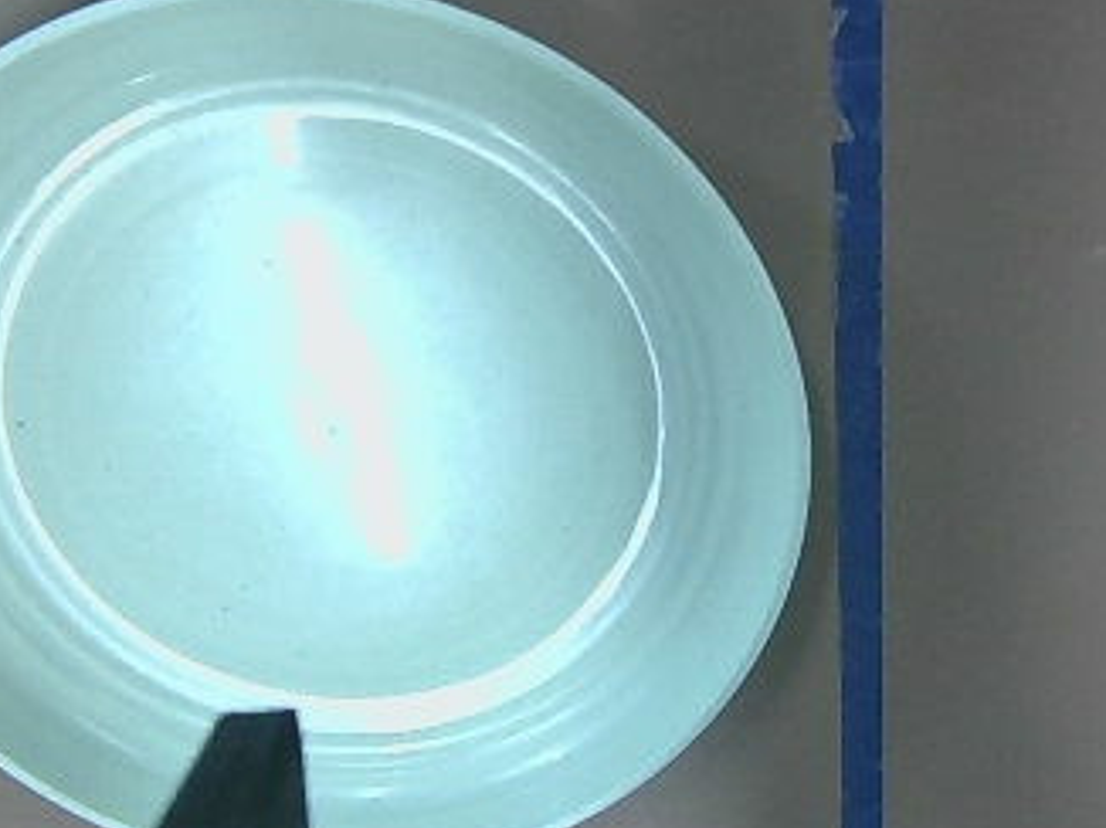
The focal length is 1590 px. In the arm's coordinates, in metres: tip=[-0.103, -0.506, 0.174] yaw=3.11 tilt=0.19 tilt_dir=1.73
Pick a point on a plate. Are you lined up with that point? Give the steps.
Plate: at (286, 347)
Where the gripper would land: (712, 255)
Error right in the image ≈ -0.086 m
Error up in the image ≈ -0.023 m
Image right, in the arm's axes = (cos(yaw), sin(yaw)) = (cos(3.11), sin(3.11)) = (-1.000, 0.032)
Image up, in the arm's axes = (-sin(yaw), cos(yaw)) = (-0.032, -1.000)
Move = error right · image right + error up · image up = -0.086 · (-1.000, 0.032) + (-0.023) · (-0.032, -1.000) = (0.087, 0.020) m
Goal = tip + move = (-0.103, -0.506) + (0.087, 0.020) = (-0.016, -0.486) m
Distance to move = √(0.087² + 0.020²) = 0.089 m
Lined up (within 0.02 m)? 0.089 ≥ 0.02, so no
